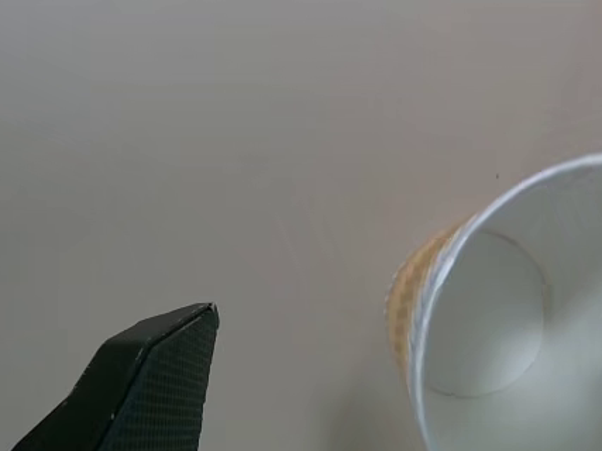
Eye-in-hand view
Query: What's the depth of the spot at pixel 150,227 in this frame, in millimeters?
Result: Roughly 178 millimeters.
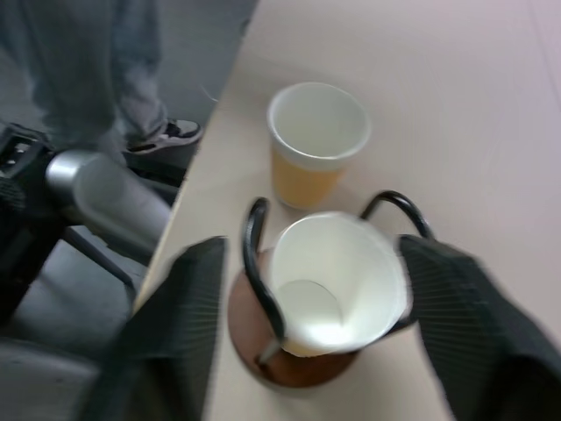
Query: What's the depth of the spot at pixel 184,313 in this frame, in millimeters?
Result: Roughly 67 millimeters.
